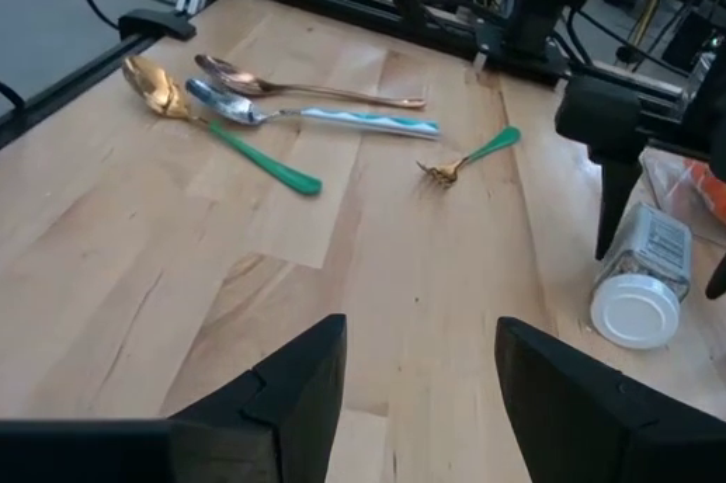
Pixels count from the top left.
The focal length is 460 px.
[request] If the gripper sweeps from the far right of the camera view to the far left, does it pass the green handle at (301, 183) before or after passing its current position?
[reply] after
[request] Which half of the photo, left or right, would you crop off to keep the jar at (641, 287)?
[reply] left
[request] Taking x as the pixel column, increasing rightward, which object would argmin over x return: the green handle or the jar?
[reply] the green handle
